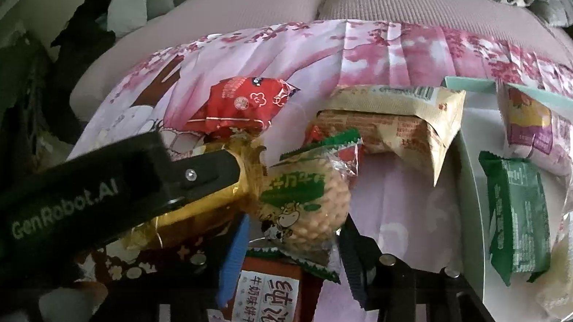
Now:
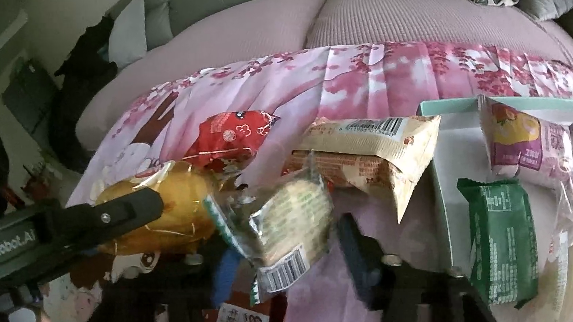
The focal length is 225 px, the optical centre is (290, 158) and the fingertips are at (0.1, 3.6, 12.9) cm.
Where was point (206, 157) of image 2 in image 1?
[213, 123]
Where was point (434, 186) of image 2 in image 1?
[460, 156]
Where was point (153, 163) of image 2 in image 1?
[156, 124]
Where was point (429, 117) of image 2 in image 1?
[456, 90]
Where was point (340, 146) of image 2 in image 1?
[376, 106]
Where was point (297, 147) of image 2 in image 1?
[325, 107]
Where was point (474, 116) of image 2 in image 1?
[491, 98]
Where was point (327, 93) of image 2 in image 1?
[347, 61]
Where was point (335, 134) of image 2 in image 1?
[369, 95]
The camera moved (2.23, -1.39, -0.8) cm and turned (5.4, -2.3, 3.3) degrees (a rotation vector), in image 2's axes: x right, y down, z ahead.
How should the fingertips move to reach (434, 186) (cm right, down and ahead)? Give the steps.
In image 1: (460, 156)
Lens distortion: too large to triangulate
Estimated depth ≈ 11.0 cm
Right of the camera ≈ 8.3 cm
Down from the camera ≈ 1.7 cm
From the fingertips = (right, down, depth) − fingertips = (8.3, 1.7, 11.0) − (0.1, 3.6, 12.9) = (8.2, -1.9, -1.9) cm
Between the fingers? no
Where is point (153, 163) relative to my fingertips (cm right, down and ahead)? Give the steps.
In image 1: (156, 124)
Lens distortion: too large to triangulate
Estimated depth ≈ 23.4 cm
Right of the camera ≈ -16.3 cm
Down from the camera ≈ 0.7 cm
From the fingertips = (right, down, depth) − fingertips = (-16.3, 0.7, 23.4) − (0.1, 3.6, 12.9) = (-16.4, -2.9, 10.5) cm
Between the fingers? no
